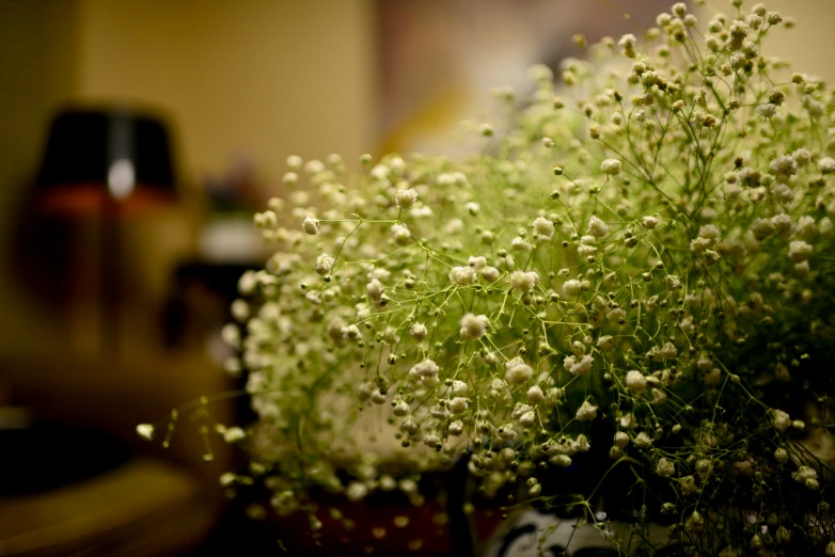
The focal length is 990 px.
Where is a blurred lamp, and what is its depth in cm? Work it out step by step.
Pixel: (106, 188)
Endpoints: (104, 350), (106, 109)
Span in the image = sqrt((106 - 104)^2 + (350 - 109)^2) = 241 px
Actual span: about 53.0 cm
Depth = focal length * actual span / span in the image = 990 * 53.0 / 241 = 217.7 cm
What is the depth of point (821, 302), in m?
1.063
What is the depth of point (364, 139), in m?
2.563
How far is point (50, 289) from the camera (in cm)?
256.3
